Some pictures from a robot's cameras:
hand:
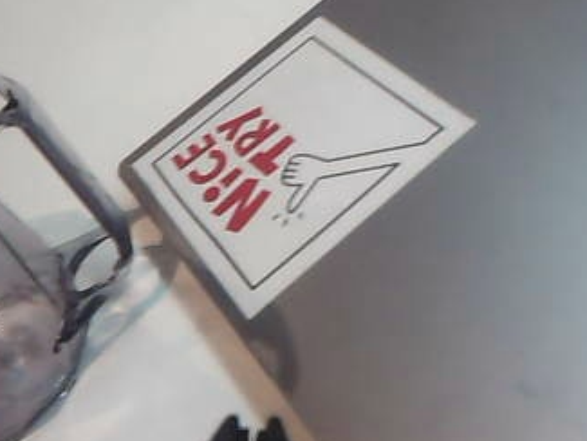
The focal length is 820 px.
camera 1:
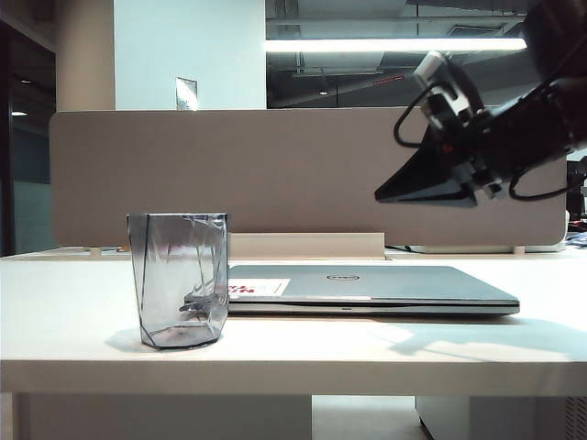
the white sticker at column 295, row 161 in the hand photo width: 9 centimeters
